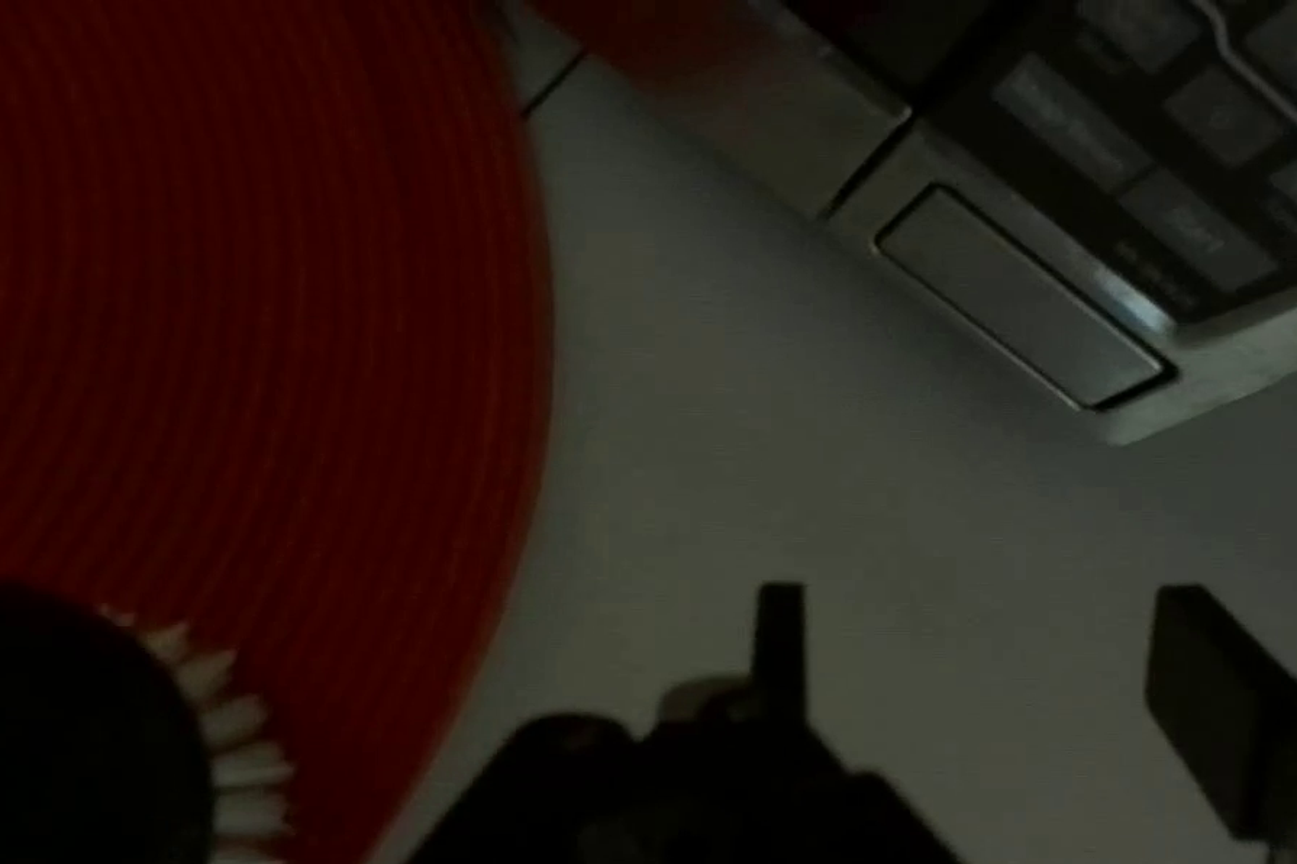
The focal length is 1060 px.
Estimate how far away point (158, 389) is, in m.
0.19
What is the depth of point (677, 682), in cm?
22.1
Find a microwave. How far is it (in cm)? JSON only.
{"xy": [1151, 179], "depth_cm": 18.2}
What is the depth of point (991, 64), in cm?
17.8
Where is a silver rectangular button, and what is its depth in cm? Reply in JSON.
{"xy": [945, 244], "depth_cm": 21.8}
